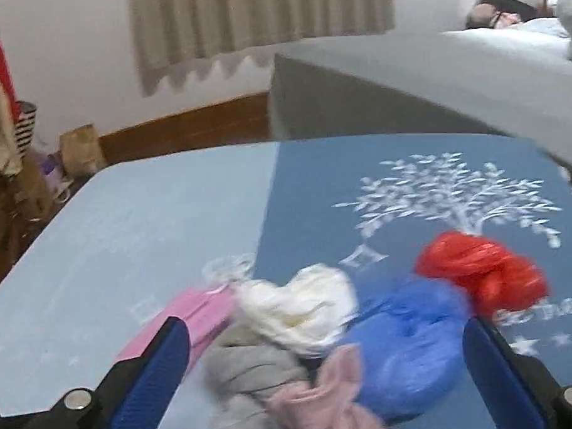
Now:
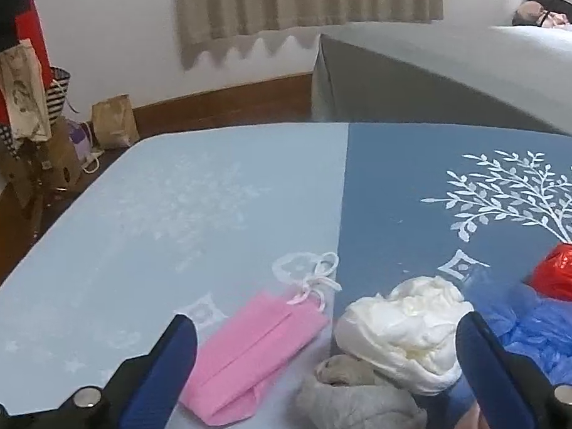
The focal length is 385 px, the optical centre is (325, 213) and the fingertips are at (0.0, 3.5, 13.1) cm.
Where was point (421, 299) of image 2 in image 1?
[302, 282]
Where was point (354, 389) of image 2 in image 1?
[241, 348]
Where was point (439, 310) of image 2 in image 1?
[321, 290]
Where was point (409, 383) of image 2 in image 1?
[290, 346]
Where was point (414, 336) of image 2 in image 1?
[285, 307]
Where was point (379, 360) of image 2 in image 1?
[260, 327]
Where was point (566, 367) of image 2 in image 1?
[426, 332]
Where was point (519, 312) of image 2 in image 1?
[394, 290]
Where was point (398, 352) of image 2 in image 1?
[274, 319]
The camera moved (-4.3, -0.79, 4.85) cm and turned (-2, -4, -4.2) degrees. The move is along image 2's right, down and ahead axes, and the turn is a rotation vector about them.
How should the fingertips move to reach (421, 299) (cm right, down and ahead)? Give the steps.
In image 1: (302, 282)
Lens distortion: small
Without the rotation = (302, 282) rotated by (2, 4, 4.2) degrees = (324, 267)
Shift in x = 324 - 421 = -97 px
Pixels from centre = 324 - 325 = -1 px
Depth = (focal length * move right - pixels from centre * move ahead) / shift = (385 * (-4.3) - (-1) * 4.85) / (-97) = (-1655.5 - (-4.85)) / (-97) = -1650.65 / (-97) = 17.0 cm
Right of the camera ~ 4.4 cm
Down from the camera ~ 4.0 cm
Offset = (right, down, depth) - fingertips = (4.4, 4.0, 17.0) - (0.0, 3.5, 13.1) = (4.4, 0.5, 3.9) cm
Is that point where the fingertips would close? no
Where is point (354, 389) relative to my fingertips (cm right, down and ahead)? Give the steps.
In image 1: (241, 348)
Lens distortion: too large to triangulate
Depth by eye ~ 12.8 cm
Right of the camera ~ 1.0 cm
Down from the camera ~ 6.4 cm
Offset = (right, down, depth) - fingertips = (1.0, 6.4, 12.8) - (0.0, 3.5, 13.1) = (1.0, 2.9, -0.3) cm
Is that point where the fingertips would close? no
